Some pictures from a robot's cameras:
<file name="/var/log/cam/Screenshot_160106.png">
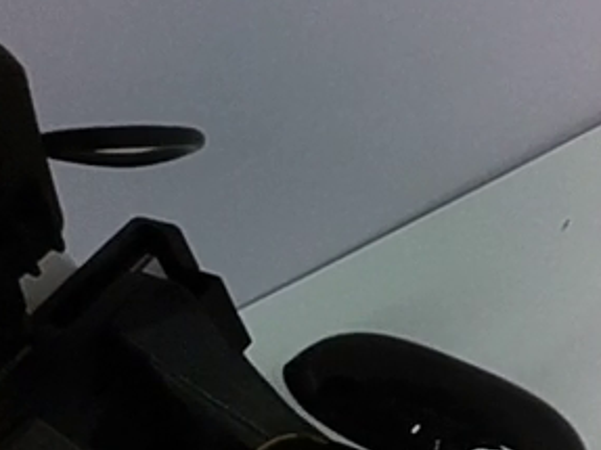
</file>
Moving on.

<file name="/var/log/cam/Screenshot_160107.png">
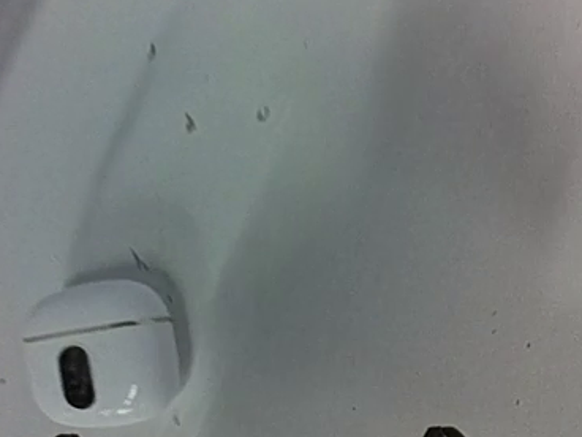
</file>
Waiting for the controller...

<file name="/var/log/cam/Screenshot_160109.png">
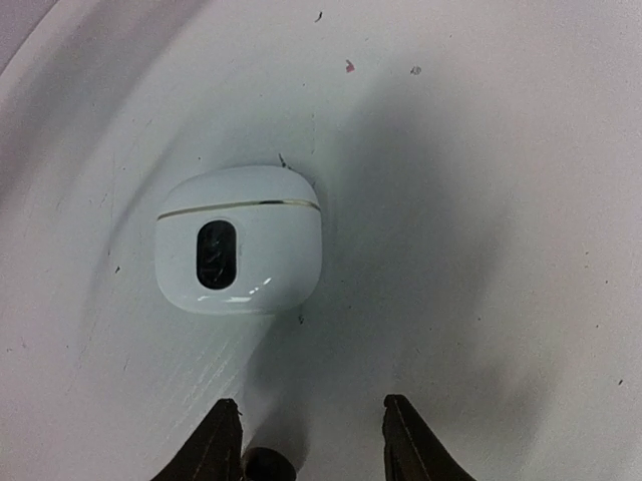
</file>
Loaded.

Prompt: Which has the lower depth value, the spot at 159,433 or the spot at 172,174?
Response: the spot at 159,433

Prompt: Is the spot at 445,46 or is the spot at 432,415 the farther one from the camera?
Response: the spot at 445,46

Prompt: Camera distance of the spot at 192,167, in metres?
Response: 0.13 m

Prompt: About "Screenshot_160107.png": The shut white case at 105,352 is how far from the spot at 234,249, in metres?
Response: 0.05 m

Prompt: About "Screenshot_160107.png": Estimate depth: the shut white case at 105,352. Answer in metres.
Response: 0.15 m

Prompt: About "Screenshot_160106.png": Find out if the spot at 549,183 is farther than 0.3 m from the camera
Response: yes

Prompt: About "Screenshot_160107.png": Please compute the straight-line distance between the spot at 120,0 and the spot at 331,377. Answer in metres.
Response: 0.16 m

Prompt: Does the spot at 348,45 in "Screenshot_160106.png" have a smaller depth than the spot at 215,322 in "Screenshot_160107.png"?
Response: no

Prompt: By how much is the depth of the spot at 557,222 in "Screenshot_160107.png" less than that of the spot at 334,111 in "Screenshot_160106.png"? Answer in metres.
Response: 0.42 m

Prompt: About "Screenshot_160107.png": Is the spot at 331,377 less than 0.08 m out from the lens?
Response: no

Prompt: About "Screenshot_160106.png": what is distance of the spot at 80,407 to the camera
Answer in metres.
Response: 0.16 m

